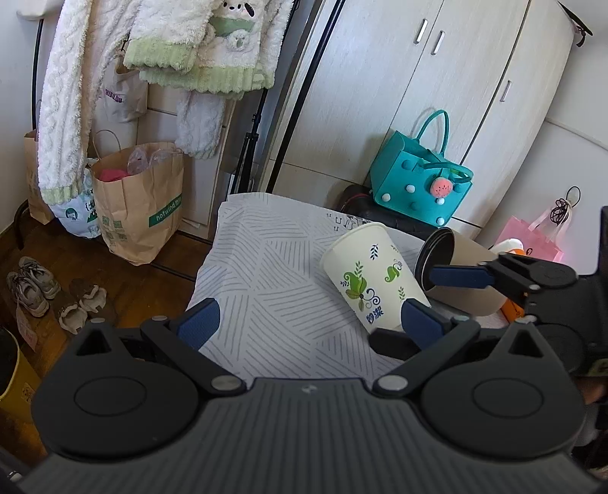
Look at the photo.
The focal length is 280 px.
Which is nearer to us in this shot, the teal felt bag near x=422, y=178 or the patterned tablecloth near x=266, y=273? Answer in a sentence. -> The patterned tablecloth is closer.
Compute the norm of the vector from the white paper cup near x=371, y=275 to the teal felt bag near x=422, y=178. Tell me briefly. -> Somewhere around 67.0 cm.
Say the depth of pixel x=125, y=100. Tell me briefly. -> About 76.7 cm.
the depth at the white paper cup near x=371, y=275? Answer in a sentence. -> The camera is 20.0 cm from the white paper cup near x=371, y=275.
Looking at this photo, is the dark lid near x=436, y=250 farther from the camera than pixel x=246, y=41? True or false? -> false
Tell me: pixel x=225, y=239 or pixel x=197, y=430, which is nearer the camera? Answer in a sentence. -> That's pixel x=197, y=430.
